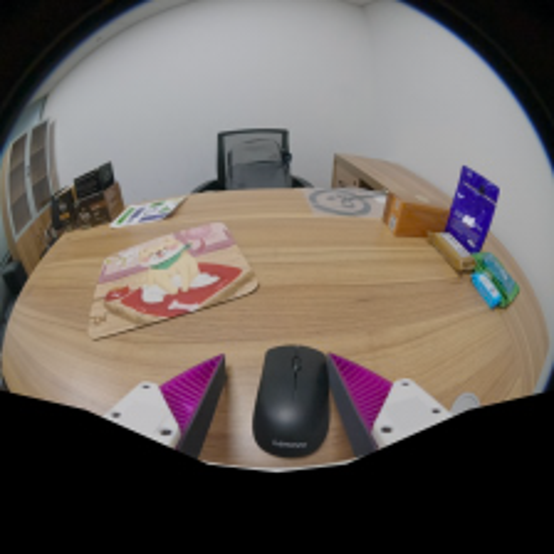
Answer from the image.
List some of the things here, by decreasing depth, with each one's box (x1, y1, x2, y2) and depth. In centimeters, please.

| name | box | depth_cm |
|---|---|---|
| black office chair | [193, 129, 312, 193] | 102.1 |
| wooden cabinet | [331, 153, 450, 237] | 35.3 |
| small yellow box | [428, 232, 475, 272] | 31.4 |
| cartoon dog mouse pad | [89, 223, 257, 339] | 30.1 |

